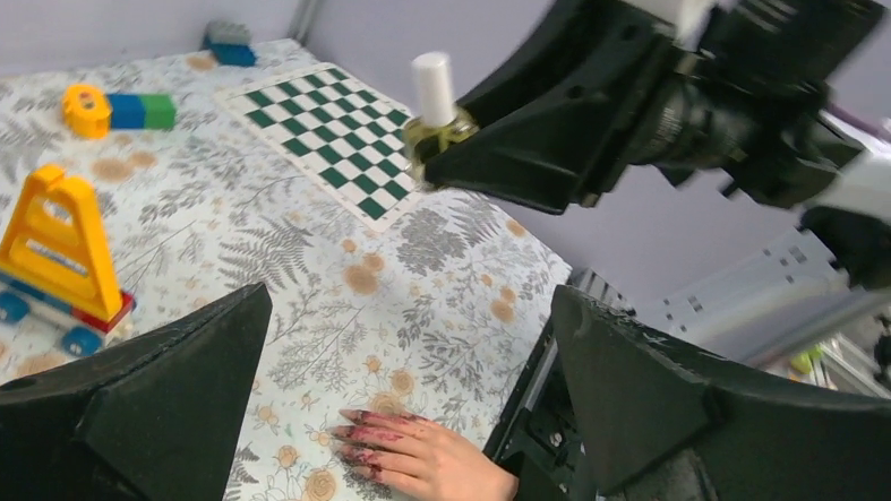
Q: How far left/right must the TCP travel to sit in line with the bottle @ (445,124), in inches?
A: 0.7in to the right
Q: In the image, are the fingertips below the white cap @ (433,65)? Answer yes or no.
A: Yes
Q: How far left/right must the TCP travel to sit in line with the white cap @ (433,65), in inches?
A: 0.4in to the right
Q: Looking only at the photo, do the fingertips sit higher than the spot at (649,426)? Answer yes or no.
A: Yes
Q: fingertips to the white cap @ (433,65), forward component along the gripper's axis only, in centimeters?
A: 11.1cm
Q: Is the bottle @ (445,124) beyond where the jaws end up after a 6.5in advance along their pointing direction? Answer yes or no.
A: No
